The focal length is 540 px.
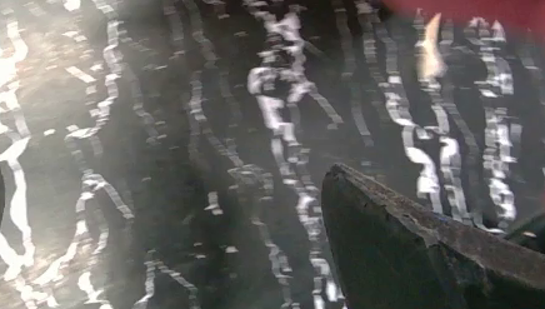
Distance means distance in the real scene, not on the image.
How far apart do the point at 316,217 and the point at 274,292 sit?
0.07m

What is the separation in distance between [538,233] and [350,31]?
314 mm

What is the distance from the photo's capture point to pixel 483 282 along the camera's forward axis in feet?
0.27

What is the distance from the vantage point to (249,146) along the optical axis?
397 millimetres

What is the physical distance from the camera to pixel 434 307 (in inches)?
3.72

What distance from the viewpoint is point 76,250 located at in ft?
1.03

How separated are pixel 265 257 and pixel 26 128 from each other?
0.19 meters

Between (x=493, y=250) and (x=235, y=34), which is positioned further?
(x=235, y=34)

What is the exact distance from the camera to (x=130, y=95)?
1.110 ft

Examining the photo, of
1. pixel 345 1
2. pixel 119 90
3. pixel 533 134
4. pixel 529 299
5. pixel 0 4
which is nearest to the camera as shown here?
pixel 529 299

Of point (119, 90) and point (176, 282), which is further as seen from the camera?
point (176, 282)

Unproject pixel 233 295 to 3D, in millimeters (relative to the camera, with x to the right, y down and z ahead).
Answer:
(-29, 97, 384)

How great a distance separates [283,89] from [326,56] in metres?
0.06

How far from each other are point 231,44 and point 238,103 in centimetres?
4.3

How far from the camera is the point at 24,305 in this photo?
0.964ft

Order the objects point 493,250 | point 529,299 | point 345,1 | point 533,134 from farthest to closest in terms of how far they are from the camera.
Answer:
1. point 533,134
2. point 345,1
3. point 493,250
4. point 529,299

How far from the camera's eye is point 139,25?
34.3 centimetres

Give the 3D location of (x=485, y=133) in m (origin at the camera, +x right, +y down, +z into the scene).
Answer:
(0.205, -0.023, 0.577)

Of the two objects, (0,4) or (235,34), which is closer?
(0,4)

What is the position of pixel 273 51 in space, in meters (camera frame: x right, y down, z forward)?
(0.000, -0.078, 0.414)

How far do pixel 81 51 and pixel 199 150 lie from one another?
10.4 centimetres

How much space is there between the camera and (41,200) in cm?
30.1

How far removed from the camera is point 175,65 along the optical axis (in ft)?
1.18
